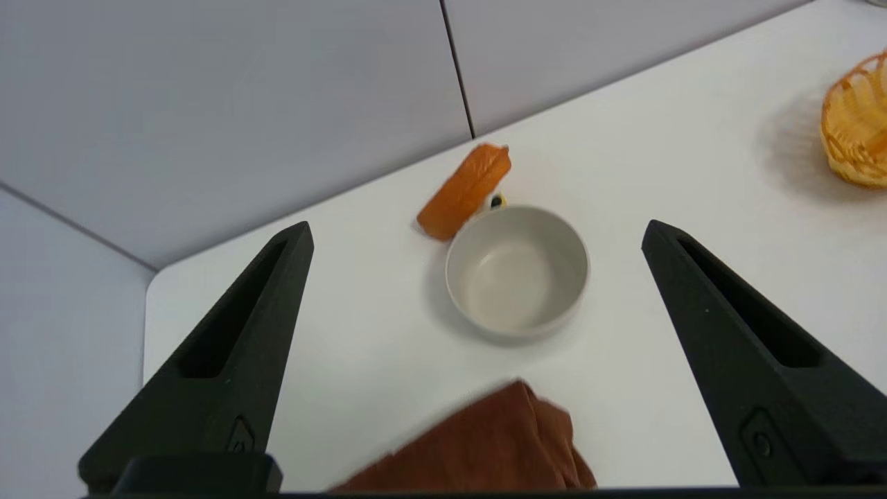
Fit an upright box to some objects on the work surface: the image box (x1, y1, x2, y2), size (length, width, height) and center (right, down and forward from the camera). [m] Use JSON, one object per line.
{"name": "white bowl", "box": [445, 206, 589, 339], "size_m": [0.112, 0.107, 0.043], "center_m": [0.063, 0.021, 0.392]}

